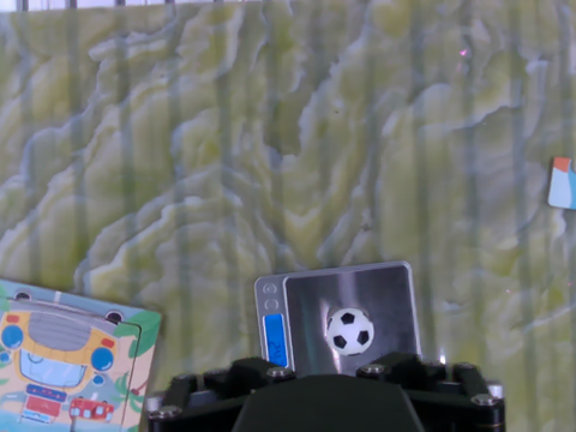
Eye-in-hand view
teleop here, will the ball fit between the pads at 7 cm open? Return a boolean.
true
